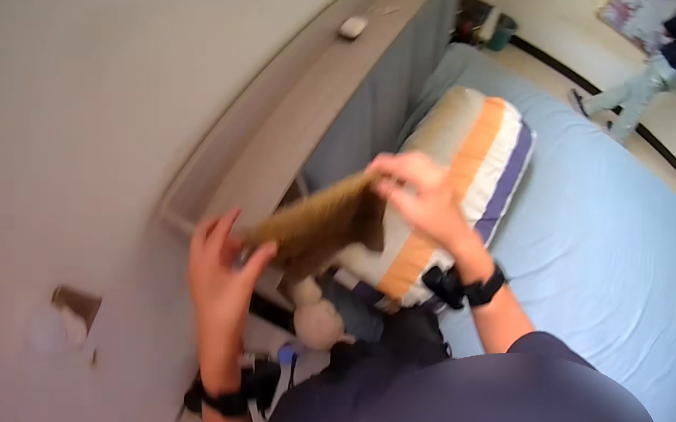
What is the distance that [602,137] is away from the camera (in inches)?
50.68

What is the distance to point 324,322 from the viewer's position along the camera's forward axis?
810mm

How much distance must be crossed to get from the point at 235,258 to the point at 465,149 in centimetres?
81.0

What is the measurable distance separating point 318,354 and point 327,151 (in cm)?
54.3

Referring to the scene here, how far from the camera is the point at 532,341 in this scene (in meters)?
0.32

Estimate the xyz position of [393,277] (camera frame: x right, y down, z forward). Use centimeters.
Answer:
(13.4, 16.2, 79.5)

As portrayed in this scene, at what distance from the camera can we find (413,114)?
115.8 centimetres

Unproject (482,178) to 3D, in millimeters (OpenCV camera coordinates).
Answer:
(422, -104, 919)

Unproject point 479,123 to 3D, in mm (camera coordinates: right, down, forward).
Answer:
(437, -285, 966)

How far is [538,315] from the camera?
2.935 ft

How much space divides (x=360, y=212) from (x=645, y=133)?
2521mm

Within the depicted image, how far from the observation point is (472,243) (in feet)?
1.15

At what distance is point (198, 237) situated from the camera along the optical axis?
1.068 ft

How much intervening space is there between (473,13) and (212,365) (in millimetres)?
1889

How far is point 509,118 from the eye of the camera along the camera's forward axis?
3.169 ft

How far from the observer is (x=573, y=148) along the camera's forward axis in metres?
1.18

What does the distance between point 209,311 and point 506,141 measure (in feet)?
3.24

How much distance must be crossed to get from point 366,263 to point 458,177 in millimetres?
381
